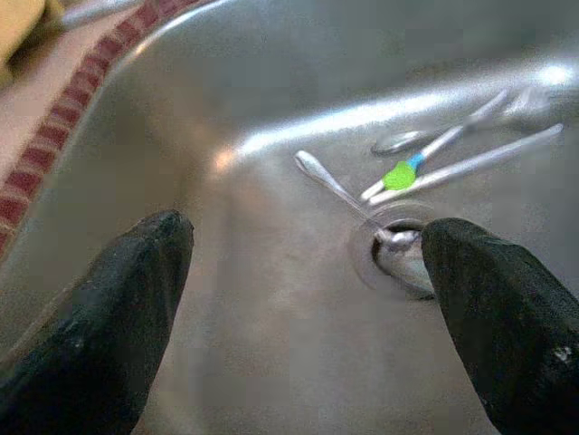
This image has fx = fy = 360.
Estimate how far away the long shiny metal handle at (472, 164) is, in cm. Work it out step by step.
Actual size ≈ 16.1 cm
Edges: (370, 204), (561, 131)
Size in pixels = √((561 - 370)² + (204 - 131)²) = 204 px
Distance from the camera = focal length × actual size / size in pixels = 360 × 16.1 / 204 = 28.4 cm
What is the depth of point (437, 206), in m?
0.29
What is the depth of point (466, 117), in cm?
31.5
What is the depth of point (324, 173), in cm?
34.3
